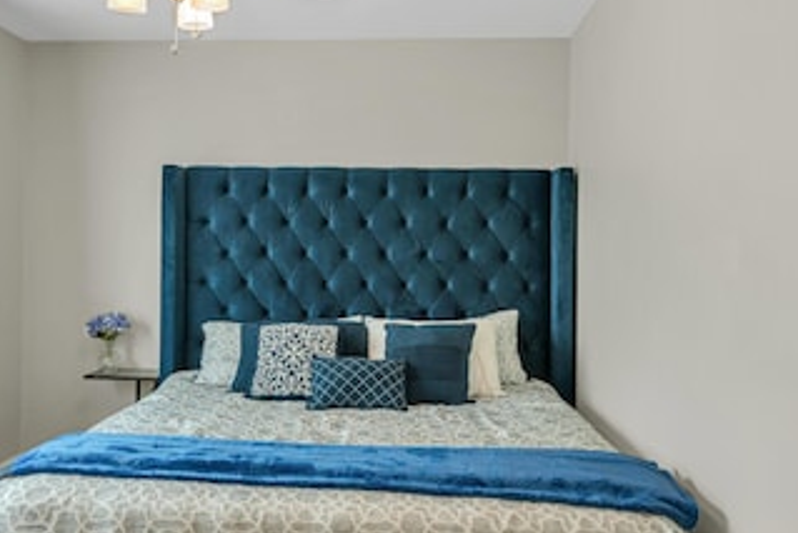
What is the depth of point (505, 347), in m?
3.54
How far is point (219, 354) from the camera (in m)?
3.51
